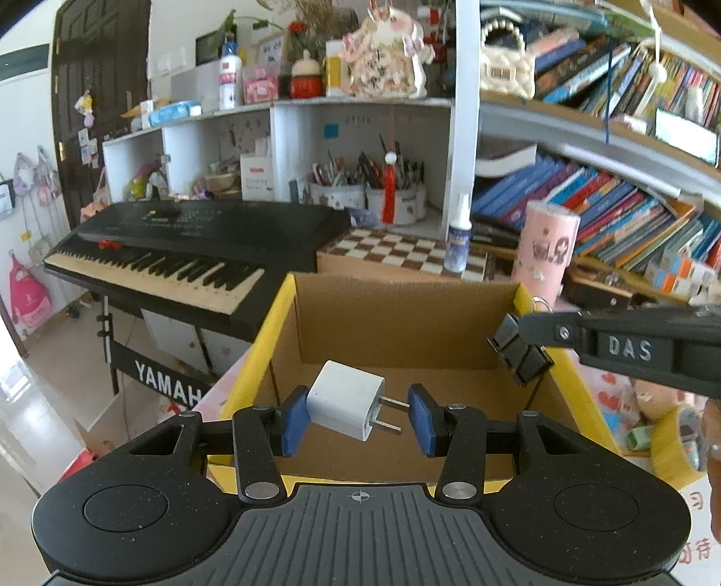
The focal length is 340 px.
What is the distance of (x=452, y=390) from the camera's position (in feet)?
1.138

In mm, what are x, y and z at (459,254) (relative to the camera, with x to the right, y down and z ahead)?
(138, -79, 466)

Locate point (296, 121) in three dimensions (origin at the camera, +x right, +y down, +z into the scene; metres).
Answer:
(-0.159, -0.448, 0.702)

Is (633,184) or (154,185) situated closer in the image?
(633,184)

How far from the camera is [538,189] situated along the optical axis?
0.556 m

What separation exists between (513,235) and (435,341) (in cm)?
36.0

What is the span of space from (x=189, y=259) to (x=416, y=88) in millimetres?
507

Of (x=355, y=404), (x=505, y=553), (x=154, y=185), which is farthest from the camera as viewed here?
(x=154, y=185)

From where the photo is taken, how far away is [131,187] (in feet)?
3.054

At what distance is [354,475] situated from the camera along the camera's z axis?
10.41 inches

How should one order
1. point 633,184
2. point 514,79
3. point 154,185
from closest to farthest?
point 514,79, point 633,184, point 154,185

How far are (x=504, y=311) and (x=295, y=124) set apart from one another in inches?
25.97

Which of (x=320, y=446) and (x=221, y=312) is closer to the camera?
(x=320, y=446)

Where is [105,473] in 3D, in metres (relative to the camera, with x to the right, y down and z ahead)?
(-0.059, 0.037, 0.053)

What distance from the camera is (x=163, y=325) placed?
114.8 centimetres

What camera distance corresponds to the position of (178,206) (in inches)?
29.50

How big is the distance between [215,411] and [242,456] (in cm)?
27.9

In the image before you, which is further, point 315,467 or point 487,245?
point 487,245

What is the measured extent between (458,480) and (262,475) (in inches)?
1.66

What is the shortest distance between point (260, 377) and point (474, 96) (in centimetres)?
51.1

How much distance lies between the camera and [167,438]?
0.260 ft

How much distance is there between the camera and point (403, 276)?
49.6cm

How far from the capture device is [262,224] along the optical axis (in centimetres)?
62.1
